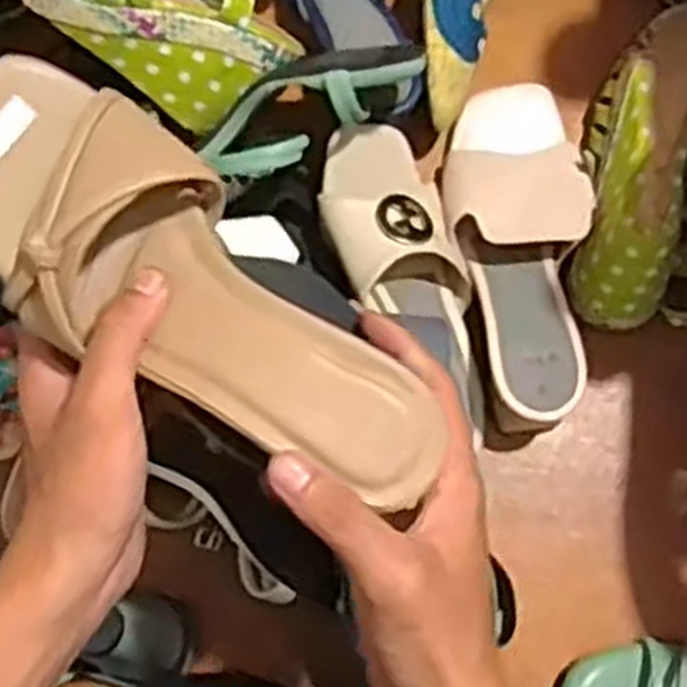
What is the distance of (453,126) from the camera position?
0.73 metres

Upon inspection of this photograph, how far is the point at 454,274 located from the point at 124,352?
34.7 cm

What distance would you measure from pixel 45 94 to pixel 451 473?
22.2 centimetres

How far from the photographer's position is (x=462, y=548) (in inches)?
16.26

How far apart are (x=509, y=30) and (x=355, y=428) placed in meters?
0.46

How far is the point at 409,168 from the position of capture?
27.61 inches

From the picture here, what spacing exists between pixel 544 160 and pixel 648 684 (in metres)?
0.34

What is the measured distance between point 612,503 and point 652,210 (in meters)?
0.19

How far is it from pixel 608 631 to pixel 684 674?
0.05m

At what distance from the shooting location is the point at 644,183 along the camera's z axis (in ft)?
2.14

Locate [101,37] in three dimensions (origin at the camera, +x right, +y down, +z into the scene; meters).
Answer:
(-0.153, -0.193, 0.662)

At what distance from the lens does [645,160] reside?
66.3cm

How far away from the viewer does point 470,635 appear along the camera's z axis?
39.7 cm

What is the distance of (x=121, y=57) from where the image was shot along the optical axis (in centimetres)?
67.6

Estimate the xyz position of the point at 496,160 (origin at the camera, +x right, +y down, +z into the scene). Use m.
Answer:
(0.103, -0.124, 0.714)

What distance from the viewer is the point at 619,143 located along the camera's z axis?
69.2cm

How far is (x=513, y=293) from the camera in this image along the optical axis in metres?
0.68

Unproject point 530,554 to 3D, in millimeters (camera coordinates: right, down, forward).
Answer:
(121, 136, 703)
